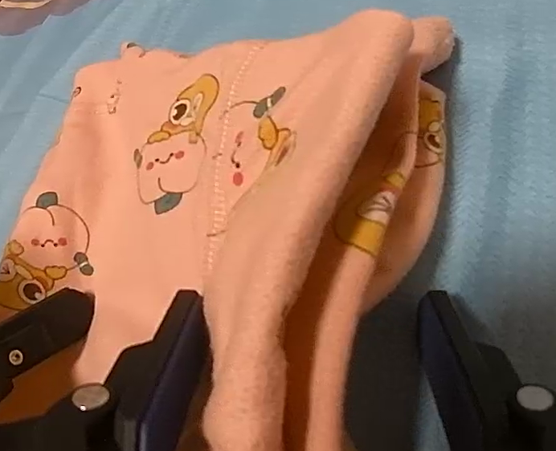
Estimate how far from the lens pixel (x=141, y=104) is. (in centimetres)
18.2 centimetres
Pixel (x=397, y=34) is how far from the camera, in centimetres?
10.2 centimetres
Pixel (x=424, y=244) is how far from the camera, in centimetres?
11.7 centimetres
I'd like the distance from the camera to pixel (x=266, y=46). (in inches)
5.4 inches
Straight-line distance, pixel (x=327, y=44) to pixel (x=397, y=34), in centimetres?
2.0 centimetres
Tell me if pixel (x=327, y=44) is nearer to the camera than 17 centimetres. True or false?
True
